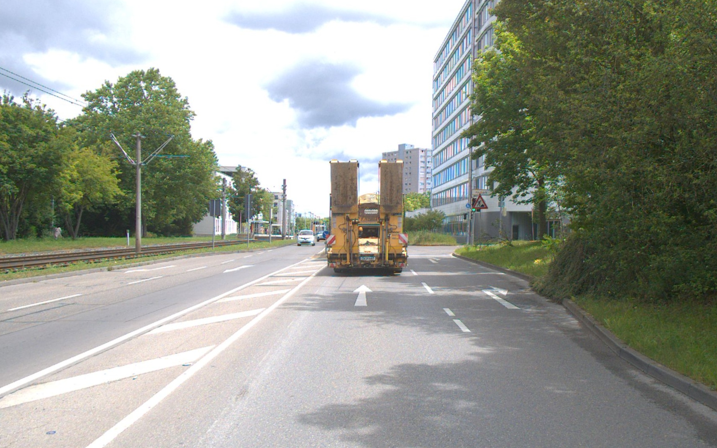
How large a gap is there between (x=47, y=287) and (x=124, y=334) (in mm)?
8808

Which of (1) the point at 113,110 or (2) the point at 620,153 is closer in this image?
(2) the point at 620,153

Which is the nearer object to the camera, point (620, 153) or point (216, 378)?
point (216, 378)

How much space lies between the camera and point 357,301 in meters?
13.7

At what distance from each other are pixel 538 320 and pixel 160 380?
6798 millimetres

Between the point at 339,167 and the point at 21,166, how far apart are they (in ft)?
86.6

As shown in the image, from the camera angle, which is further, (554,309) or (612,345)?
(554,309)

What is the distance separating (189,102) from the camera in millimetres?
80347

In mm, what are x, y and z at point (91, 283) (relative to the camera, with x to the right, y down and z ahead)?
(-6931, 1486, 18009)

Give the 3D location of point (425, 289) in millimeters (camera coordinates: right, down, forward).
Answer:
(1633, 1507, 16489)

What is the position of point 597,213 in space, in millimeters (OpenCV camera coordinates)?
(4287, -186, 12108)

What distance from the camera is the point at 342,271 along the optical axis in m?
22.4

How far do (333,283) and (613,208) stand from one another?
7.95 meters

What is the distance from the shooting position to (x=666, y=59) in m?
10.9

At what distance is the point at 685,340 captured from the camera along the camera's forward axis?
8116 millimetres

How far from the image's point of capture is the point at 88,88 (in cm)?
7564

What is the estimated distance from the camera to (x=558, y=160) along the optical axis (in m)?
14.2

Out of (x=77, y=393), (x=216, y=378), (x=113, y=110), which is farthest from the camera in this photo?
(x=113, y=110)

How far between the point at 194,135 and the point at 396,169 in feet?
208

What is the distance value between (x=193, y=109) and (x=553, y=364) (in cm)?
7446

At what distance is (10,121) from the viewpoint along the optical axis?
39042 mm

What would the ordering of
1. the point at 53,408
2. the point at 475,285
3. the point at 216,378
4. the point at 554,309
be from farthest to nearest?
1. the point at 475,285
2. the point at 554,309
3. the point at 216,378
4. the point at 53,408

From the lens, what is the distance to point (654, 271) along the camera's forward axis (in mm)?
11229
